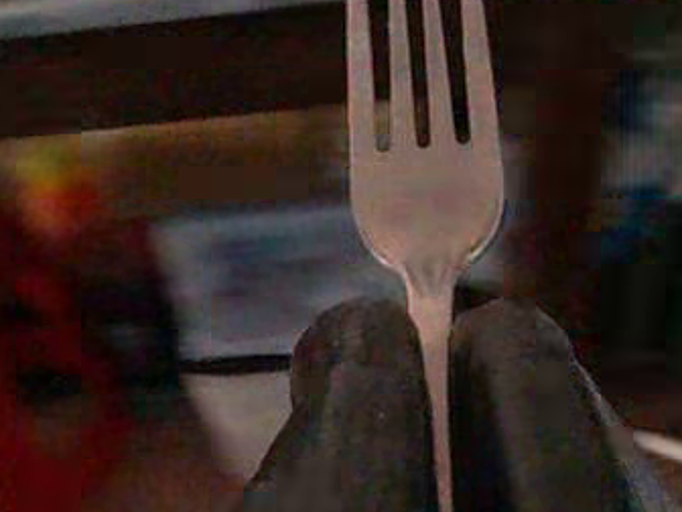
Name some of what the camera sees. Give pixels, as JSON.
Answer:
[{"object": "silver fork", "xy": [417, 112]}]

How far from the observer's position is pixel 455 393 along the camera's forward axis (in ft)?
0.276

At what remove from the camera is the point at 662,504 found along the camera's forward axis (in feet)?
0.214

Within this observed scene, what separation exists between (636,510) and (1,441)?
36.70 inches

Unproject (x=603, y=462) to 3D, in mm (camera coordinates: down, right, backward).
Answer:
(17, 21, -66)

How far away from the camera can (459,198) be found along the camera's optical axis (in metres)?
0.117

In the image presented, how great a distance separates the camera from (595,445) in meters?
0.068

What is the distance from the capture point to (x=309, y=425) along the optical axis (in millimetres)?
72

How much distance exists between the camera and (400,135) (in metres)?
0.124

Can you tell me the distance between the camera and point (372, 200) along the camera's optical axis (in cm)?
11.9

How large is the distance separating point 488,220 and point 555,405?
46 mm

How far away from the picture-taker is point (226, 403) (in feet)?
3.284

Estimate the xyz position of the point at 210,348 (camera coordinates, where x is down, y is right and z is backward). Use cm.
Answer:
(10.8, -15.2, -95.0)
